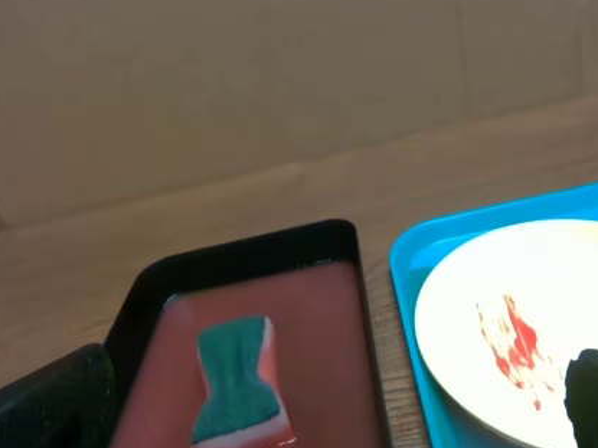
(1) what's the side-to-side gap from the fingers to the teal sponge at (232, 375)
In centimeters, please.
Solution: 6.8 centimeters to the left
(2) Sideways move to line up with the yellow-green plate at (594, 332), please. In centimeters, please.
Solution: 15.5 centimeters to the right
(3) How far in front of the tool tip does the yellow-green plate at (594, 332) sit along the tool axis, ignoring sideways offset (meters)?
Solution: 0.151 meters
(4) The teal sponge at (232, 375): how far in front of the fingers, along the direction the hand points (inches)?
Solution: 5.7 inches
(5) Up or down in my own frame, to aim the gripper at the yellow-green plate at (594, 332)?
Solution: down
